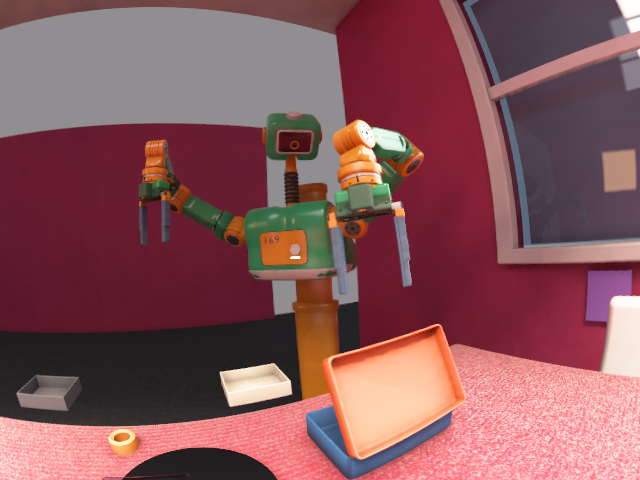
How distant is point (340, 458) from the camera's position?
0.25m

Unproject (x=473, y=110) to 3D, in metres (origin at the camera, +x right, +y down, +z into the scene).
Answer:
(0.706, -0.596, 1.072)

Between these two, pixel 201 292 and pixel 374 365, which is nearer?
pixel 374 365

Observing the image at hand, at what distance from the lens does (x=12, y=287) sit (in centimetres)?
229.8

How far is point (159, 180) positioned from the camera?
587mm

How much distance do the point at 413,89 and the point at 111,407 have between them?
2.79 m

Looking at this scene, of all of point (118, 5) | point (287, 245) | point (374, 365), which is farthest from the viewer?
point (118, 5)

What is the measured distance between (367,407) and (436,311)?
4.016ft

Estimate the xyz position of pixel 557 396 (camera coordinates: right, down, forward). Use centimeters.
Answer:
(39.2, 25.8, 29.7)

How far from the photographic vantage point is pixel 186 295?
3.60 m

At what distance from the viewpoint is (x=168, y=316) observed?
136.17 inches

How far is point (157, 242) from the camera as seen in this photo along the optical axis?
3.46 metres

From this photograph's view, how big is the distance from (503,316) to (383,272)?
848 mm

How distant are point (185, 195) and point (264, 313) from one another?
3.57m

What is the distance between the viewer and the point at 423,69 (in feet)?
4.27

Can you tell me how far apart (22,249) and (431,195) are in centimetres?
498.1

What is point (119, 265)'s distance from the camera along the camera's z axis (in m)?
3.19

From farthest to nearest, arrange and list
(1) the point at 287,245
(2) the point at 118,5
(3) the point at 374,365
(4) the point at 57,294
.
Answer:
1. (4) the point at 57,294
2. (2) the point at 118,5
3. (1) the point at 287,245
4. (3) the point at 374,365

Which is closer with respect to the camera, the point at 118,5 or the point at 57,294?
the point at 118,5

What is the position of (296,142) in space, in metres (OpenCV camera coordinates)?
(-0.064, -0.265, 0.735)

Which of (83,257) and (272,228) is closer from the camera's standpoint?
(272,228)

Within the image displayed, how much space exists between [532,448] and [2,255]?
533.3 centimetres

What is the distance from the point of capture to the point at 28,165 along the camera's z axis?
247.9 cm
